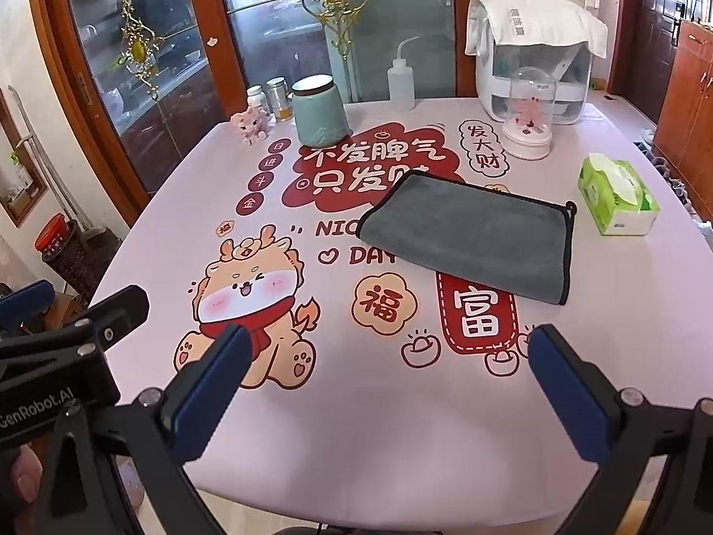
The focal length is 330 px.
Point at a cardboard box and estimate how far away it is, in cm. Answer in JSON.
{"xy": [619, 201], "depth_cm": 40.9}
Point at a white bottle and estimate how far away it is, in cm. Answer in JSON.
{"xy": [402, 87], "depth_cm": 74.1}
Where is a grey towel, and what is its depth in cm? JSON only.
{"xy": [506, 241], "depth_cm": 44.5}
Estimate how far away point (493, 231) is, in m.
0.46
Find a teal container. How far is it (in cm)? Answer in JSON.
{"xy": [318, 106], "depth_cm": 61.9}
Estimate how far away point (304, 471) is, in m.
0.26
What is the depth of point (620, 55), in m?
2.31
